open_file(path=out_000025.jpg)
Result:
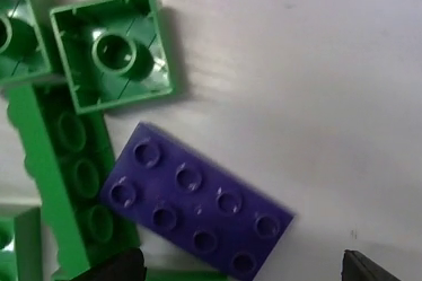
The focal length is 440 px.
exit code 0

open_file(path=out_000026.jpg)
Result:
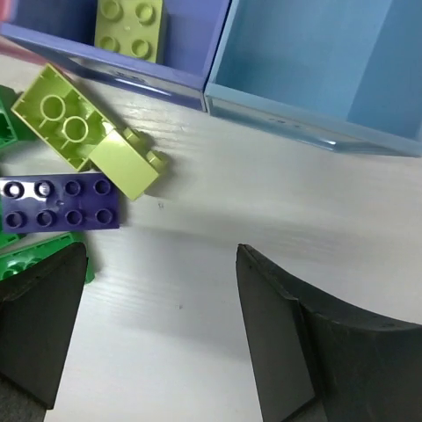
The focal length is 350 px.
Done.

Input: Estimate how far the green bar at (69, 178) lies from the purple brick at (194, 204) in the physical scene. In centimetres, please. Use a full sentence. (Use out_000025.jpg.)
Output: The segment joining the purple brick at (194, 204) and the green bar at (69, 178) has a length of 4.0cm.
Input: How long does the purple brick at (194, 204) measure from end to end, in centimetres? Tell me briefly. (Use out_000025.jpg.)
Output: Tip to tip, the purple brick at (194, 204) measures about 6.1cm.
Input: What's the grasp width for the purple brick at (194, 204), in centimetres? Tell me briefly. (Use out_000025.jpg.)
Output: The purple brick at (194, 204) has a width of 3.1cm.
